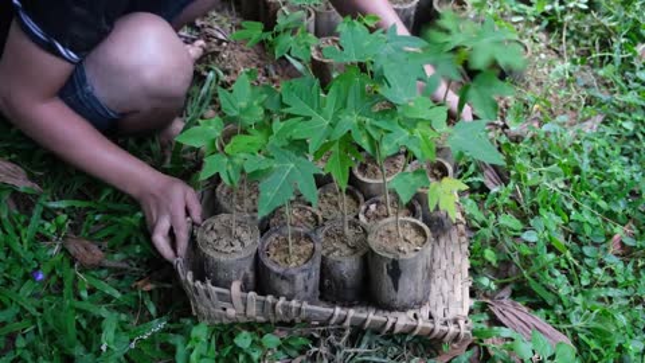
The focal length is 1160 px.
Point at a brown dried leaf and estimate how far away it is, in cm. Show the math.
Position in the image: (524, 320)
Opposite edges: (485, 301), (571, 344)
Size in the image = sqrt((571 - 485)**2 + (344 - 301)**2) = 96 px
Real size ~ 13.0 cm
Depth = focal length * real size / size in the image = 1160 * 13.0 / 96 = 157.1 cm
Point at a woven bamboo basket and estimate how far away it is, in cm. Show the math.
Position in the image: (358, 316)
Opposite edges: (194, 305), (468, 295)
Size in the image = sqrt((468 - 194)**2 + (305 - 295)**2) = 274 px
Real size ~ 34.6 cm
Depth = focal length * real size / size in the image = 1160 * 34.6 / 274 = 146.5 cm
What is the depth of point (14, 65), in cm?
147.0
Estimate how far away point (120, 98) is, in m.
1.58
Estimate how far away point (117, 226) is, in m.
1.63
